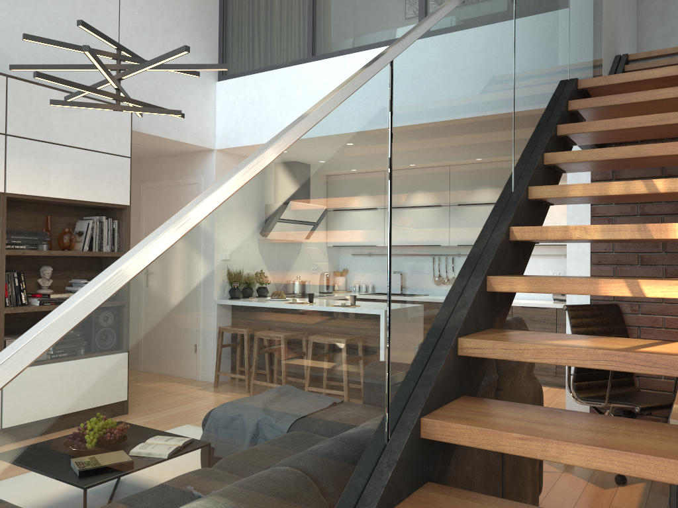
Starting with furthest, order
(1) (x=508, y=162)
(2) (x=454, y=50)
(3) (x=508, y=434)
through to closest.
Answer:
(1) (x=508, y=162) > (2) (x=454, y=50) > (3) (x=508, y=434)

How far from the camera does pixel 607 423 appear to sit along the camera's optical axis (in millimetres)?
1439

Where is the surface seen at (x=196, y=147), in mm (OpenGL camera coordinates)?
(-1437, 1082, -5941)

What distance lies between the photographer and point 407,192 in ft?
4.95

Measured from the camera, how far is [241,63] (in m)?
5.95

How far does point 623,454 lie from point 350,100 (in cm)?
94

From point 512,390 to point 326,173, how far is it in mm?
1851

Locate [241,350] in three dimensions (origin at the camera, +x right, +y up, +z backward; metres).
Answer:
(-0.16, -0.16, -0.98)

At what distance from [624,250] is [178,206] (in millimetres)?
4386

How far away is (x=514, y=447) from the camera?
1349 millimetres

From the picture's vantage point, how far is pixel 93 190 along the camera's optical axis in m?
4.48

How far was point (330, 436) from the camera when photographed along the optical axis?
1.20 meters

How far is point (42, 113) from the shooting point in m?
4.13

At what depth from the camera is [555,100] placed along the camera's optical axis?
2.94 meters

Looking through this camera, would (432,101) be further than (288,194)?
Yes

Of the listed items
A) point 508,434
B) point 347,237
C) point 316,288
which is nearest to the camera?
point 316,288

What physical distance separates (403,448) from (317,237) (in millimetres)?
579

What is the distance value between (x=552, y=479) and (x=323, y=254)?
2887 millimetres

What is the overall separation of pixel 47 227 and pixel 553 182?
11.9 ft

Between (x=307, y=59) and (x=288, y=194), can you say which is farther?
(x=307, y=59)

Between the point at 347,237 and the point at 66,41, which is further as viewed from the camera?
the point at 66,41

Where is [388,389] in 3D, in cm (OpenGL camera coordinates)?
(12, -33, -143)

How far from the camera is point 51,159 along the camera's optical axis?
4.19 m
